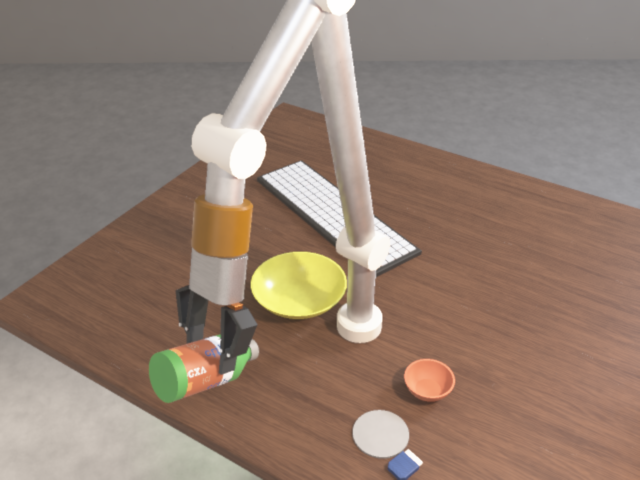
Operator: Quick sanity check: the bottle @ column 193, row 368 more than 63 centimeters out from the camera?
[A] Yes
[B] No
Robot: A
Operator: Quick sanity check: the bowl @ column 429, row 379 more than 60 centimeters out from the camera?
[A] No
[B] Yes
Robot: B
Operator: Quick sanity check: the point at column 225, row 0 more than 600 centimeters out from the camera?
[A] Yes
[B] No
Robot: B
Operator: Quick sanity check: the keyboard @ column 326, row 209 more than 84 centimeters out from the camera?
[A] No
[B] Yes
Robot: B
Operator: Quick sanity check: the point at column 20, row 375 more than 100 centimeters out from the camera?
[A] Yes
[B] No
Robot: A
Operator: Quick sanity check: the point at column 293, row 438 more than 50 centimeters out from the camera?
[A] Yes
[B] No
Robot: A
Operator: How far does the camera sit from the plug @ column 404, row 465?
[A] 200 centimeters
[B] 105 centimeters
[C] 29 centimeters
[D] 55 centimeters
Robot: B
